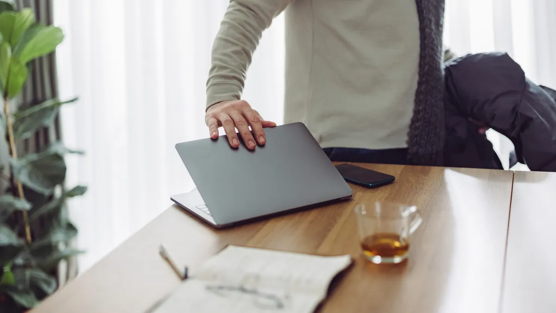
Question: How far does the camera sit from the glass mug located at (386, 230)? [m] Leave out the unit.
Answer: 1.199

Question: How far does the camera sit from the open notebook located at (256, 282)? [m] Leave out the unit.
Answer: 1.103

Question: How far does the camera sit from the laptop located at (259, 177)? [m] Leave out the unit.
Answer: 1.461

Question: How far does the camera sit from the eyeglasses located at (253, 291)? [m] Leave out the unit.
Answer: 1.080

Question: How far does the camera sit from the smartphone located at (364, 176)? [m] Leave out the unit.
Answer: 1.620

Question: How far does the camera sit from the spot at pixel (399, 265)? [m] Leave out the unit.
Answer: 1.167

